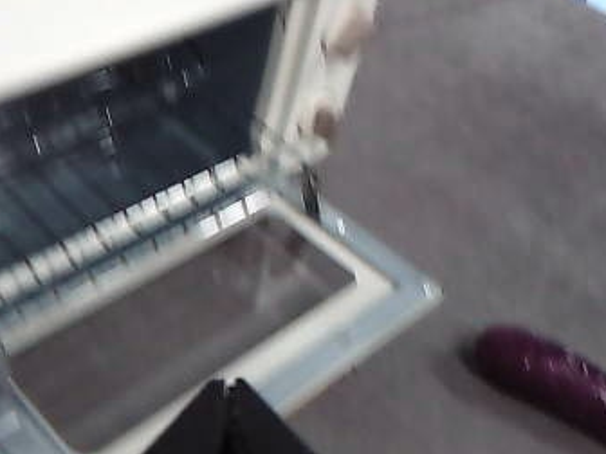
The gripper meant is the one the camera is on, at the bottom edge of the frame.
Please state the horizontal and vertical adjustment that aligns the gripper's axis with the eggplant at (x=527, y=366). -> Right 19.1cm, then down 18.7cm
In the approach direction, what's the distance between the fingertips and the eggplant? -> 35.9cm
